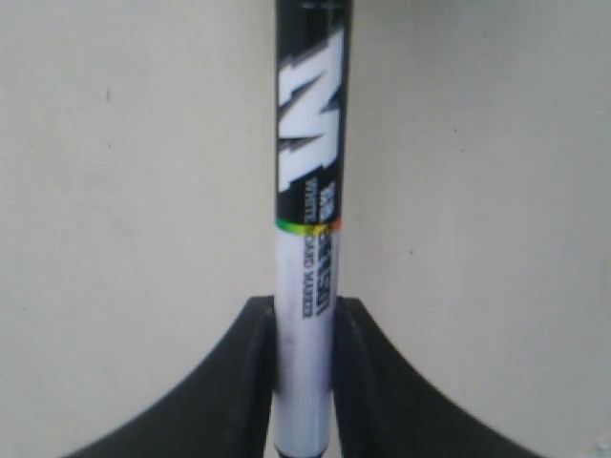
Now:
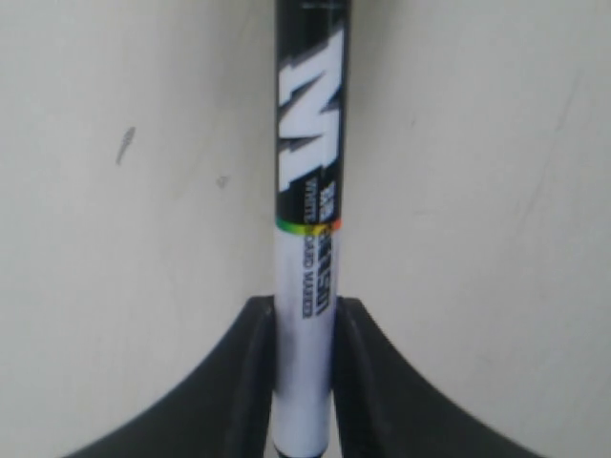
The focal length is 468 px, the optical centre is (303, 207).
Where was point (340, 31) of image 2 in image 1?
moved
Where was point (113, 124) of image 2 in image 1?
out of view
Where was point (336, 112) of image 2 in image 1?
moved
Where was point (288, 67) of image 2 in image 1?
moved
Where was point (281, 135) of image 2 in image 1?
moved
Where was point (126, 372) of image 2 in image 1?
out of view
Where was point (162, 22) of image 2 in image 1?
out of view
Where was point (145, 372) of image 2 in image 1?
out of view
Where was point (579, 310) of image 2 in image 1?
out of view
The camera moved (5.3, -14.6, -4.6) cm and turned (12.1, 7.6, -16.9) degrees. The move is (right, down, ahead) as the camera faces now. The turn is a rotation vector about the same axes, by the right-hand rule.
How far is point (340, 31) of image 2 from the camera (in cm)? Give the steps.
Same point in image 1: it moved, so can't triangulate
Depth by eye ≈ 8.4 cm
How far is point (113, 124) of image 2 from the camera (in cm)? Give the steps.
Same point in image 1: out of view, so can't triangulate
Depth by eye ≈ 14.6 cm
